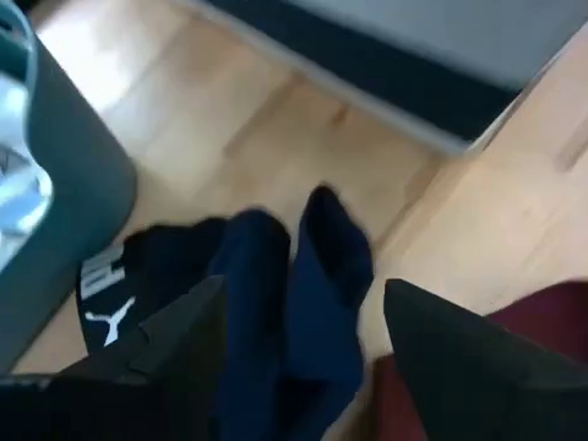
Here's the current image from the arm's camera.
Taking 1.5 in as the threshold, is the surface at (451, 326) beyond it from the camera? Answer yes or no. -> Yes.
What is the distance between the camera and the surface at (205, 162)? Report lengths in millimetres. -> About 262 mm.
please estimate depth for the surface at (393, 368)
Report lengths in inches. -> About 8.0 in.
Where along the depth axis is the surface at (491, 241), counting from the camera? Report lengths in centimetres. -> About 22.5 cm.
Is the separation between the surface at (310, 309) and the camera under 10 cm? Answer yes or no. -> No.
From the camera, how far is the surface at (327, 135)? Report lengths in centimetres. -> About 25.6 cm.
